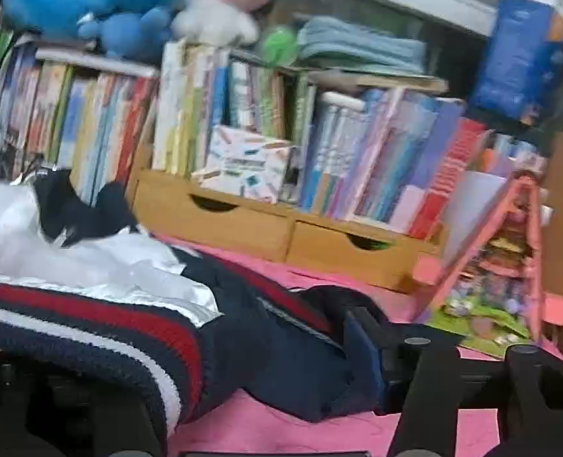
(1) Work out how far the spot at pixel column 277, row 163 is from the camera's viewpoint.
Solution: ~712 mm
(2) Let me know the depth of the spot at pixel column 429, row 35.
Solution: ~849 mm
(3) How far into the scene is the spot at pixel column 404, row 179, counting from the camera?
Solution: ~760 mm
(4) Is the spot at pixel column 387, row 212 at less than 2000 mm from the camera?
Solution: yes
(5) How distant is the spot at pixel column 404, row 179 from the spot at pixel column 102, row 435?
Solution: ~738 mm
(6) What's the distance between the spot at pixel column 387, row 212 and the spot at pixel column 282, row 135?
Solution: ~205 mm
